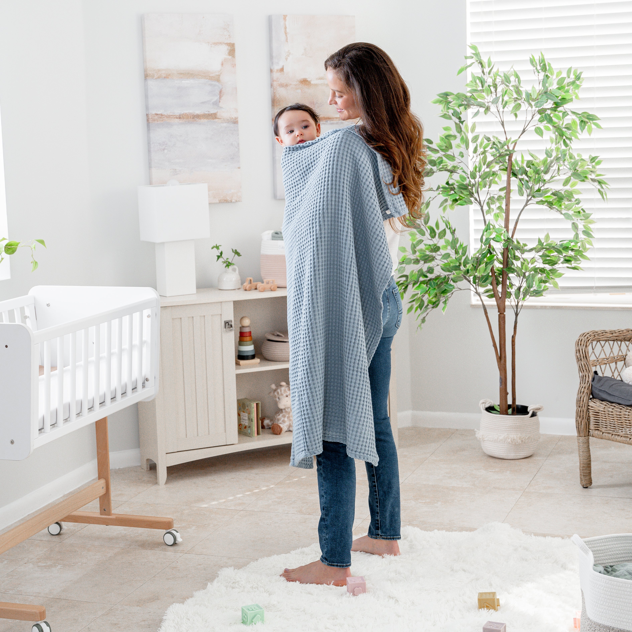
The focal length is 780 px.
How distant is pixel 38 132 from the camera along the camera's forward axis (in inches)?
114

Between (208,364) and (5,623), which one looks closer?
(5,623)

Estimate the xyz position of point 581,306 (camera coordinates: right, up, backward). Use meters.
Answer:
(1.20, 0.04, -3.55)

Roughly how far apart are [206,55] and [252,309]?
43.4 inches

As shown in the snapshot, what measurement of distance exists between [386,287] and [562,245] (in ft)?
4.45

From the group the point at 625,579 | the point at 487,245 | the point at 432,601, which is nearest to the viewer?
the point at 625,579

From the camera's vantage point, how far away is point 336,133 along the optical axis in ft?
6.42

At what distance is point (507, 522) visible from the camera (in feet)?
8.48

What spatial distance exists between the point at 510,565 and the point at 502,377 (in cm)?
121

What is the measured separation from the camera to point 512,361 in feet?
10.9

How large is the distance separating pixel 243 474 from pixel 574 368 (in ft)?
5.24

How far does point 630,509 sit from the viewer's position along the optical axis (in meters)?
2.68

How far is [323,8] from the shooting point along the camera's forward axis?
11.4 ft

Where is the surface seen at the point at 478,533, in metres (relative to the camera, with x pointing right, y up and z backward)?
(0.51, -0.68, -2.45)

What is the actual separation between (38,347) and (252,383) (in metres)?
1.54

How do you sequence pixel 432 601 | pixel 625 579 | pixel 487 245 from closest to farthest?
pixel 625 579 → pixel 432 601 → pixel 487 245

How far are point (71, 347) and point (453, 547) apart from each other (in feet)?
4.14

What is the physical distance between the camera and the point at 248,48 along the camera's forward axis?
3.39 meters

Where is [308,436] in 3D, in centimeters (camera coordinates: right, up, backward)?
(-2, -30, -195)

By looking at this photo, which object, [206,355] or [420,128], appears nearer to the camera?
[420,128]

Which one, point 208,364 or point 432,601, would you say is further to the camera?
point 208,364

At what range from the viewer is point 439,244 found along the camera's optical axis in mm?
3660

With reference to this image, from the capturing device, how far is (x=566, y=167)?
3.19 metres
